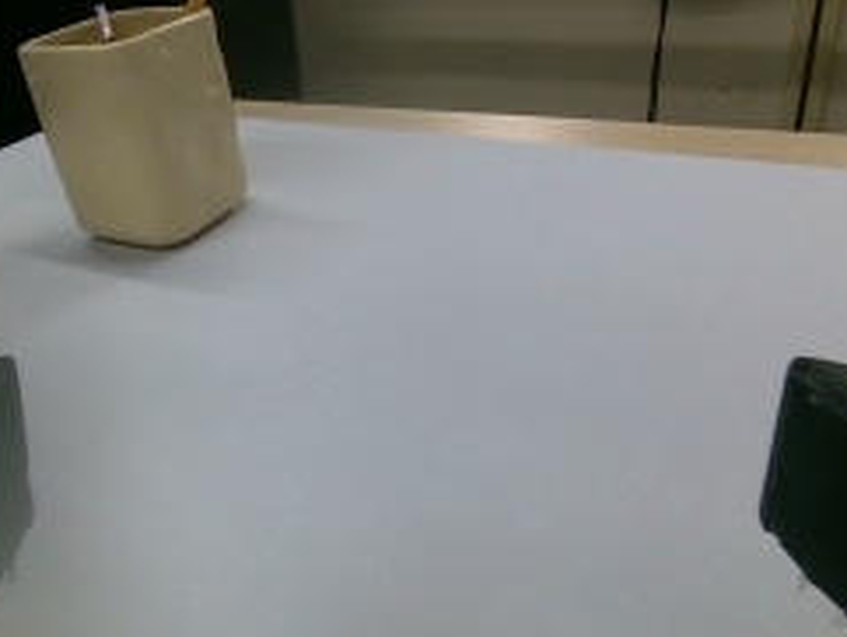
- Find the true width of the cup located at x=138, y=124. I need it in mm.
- about 98 millimetres
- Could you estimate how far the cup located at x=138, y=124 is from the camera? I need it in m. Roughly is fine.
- about 0.37 metres
